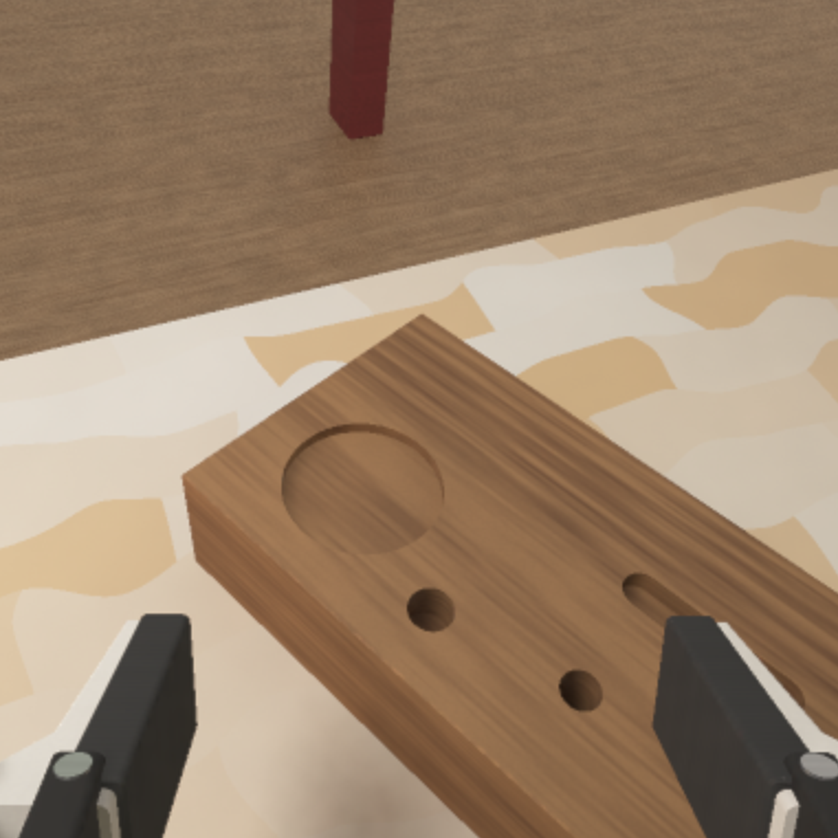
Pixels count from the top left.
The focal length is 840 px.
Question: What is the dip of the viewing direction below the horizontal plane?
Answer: Roughly 48 deg.

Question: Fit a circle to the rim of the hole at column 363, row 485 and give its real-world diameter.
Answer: Roughly 0.040 m.

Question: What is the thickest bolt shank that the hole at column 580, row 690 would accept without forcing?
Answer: Roughly 0.009 m.

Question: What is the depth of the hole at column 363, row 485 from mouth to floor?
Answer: Roughly 0.003 m.

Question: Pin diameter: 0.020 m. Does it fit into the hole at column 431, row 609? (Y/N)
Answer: N.

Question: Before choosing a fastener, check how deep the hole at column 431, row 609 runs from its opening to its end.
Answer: Roughly 0.011 m.

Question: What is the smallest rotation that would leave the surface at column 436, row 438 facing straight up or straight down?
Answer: Roughly 1 deg.

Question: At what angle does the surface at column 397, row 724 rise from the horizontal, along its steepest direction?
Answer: Roughly 90 deg.

